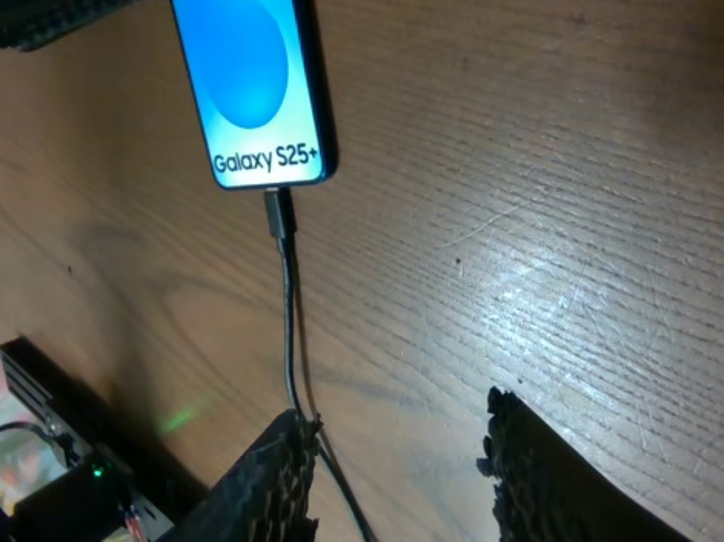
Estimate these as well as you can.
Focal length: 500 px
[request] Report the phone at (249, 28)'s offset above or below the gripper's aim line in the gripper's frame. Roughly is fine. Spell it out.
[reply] Seventy-four millimetres up.
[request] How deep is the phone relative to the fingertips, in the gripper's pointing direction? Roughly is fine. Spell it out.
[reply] One hundred fifty-five millimetres.
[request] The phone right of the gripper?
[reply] No.
